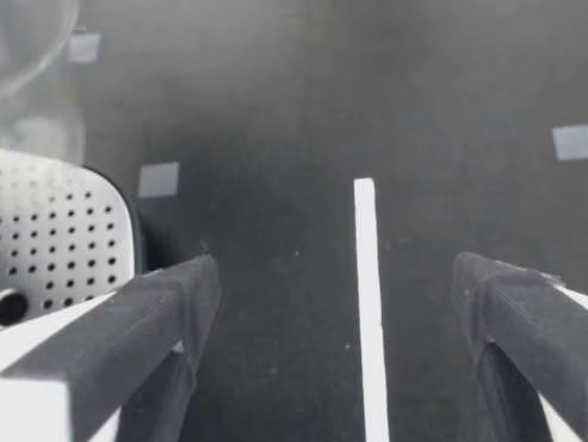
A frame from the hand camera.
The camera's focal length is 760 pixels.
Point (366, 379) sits 0.329 meters from the camera.
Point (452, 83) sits 0.389 meters from the camera.
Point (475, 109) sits 0.380 meters from the camera.
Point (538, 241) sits 0.343 meters from the camera.
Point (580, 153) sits 0.359 meters from the camera.
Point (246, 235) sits 0.369 meters from the camera.
